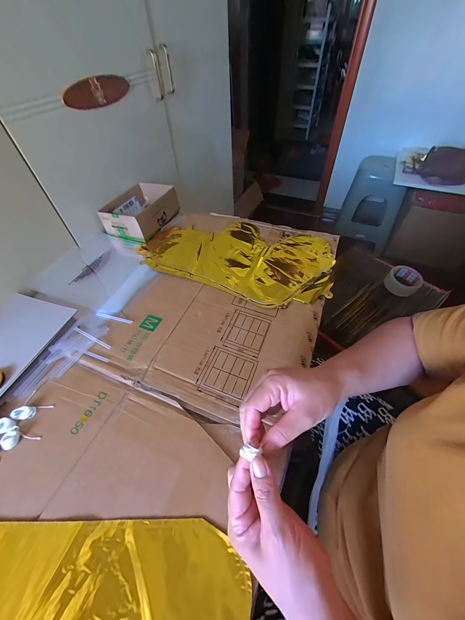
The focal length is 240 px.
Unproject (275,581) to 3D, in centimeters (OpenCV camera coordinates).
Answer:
(3.4, 21.5, 19.3)

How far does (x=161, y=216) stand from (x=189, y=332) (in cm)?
39.5

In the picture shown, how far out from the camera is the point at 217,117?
106.3 cm

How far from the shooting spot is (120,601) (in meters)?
0.241

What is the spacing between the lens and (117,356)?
417 mm

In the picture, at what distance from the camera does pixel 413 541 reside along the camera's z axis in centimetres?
19.6

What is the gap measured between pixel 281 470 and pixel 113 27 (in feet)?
3.430

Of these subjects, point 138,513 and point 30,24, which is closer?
point 138,513

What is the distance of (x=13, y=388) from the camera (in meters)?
0.383

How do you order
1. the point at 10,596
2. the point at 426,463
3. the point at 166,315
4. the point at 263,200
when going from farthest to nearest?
the point at 263,200 > the point at 166,315 > the point at 10,596 > the point at 426,463

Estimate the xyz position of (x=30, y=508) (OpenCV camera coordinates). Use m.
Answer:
(-0.241, 0.236, 0.289)

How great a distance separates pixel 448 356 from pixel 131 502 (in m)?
0.400

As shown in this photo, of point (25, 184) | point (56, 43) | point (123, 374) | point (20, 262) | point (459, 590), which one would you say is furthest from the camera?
point (56, 43)

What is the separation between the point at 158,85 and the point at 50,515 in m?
0.982

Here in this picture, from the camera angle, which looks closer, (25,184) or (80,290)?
(25,184)

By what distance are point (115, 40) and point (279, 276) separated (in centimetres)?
76.8

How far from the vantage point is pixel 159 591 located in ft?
0.809

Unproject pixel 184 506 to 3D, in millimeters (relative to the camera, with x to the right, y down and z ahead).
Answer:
(-57, 232, 287)

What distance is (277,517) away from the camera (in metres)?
0.198

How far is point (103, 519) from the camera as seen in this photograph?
0.280 m

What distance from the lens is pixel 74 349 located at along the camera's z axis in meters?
0.428

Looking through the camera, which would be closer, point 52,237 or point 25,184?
point 25,184

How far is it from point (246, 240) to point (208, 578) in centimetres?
60.5
